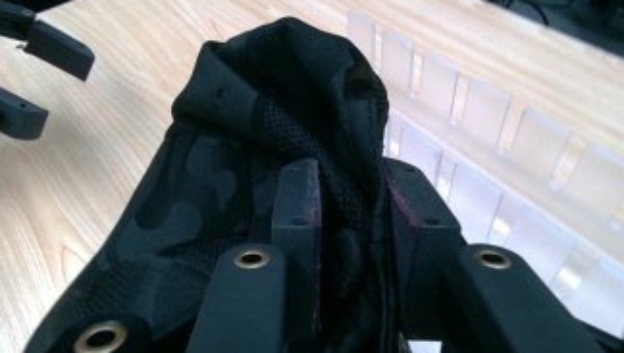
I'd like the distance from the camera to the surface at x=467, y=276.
About 6.7 cm.
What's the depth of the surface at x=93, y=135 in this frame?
About 33.4 cm.
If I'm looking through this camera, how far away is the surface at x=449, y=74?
About 27.4 cm.
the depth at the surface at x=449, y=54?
About 38.8 cm.
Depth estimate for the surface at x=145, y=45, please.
About 41.2 cm.
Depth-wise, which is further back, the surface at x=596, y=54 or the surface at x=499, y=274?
The surface at x=596, y=54.
